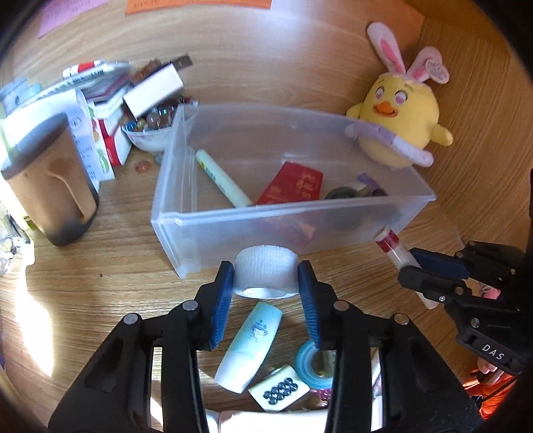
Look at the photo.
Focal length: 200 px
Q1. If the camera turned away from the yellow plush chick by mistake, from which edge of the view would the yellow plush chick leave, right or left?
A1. right

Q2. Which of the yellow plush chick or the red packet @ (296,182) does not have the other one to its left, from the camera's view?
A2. the red packet

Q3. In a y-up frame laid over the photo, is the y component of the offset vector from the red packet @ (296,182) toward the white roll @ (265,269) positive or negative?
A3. negative

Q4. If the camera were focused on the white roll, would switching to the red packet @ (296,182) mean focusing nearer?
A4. no

